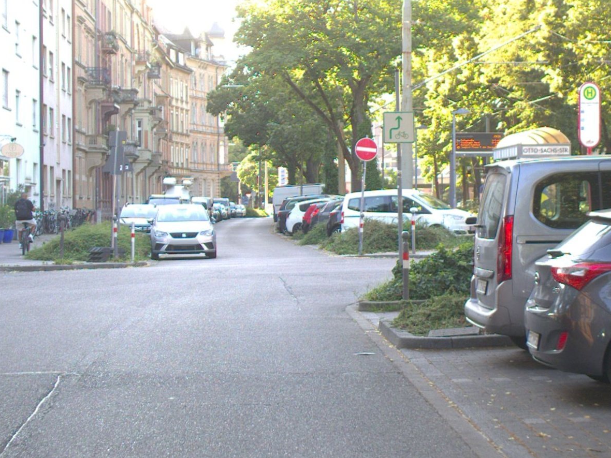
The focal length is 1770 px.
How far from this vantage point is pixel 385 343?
59.3 ft

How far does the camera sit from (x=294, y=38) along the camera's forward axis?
221 feet

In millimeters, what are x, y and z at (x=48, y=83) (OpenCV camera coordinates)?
(-11017, -6199, 75748)

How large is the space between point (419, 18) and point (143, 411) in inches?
1832

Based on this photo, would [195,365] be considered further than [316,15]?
No

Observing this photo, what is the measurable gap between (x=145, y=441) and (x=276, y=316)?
10.4m

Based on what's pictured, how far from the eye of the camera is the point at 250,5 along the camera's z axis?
69712mm

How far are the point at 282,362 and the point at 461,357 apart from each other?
5.68 feet

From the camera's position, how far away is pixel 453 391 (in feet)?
46.4

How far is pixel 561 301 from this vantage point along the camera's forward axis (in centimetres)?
1289

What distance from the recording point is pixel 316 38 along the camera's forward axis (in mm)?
69417

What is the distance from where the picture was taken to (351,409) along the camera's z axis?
1298 centimetres

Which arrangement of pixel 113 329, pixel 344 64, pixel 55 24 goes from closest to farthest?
1. pixel 113 329
2. pixel 344 64
3. pixel 55 24

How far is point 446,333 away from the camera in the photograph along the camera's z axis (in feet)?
57.8

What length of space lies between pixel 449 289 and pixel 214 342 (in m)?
5.42

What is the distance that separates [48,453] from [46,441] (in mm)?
612

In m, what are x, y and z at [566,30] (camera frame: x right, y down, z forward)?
(10.22, -7.74, 70.04)

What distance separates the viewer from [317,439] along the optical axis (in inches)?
453

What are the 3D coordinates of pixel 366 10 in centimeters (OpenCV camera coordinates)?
(258, -916, 7495)

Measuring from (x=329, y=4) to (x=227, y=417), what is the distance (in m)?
55.1

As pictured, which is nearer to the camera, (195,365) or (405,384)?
(405,384)

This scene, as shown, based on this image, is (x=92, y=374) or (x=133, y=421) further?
(x=92, y=374)

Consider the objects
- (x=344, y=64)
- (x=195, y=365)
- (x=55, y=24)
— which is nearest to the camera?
(x=195, y=365)
